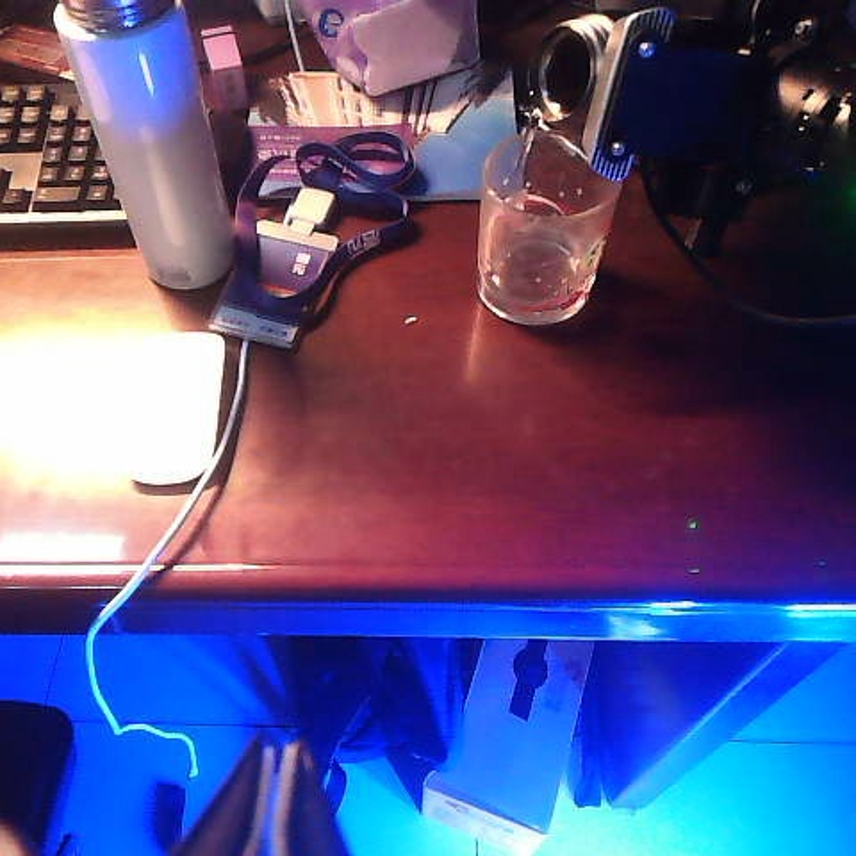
can u tell if the cup is left or right of gripper Right.
The cup: still ahead of the fingertips after they advance 1000 millimeters in the direction they face? Write 1 for yes and 0 for no. 0
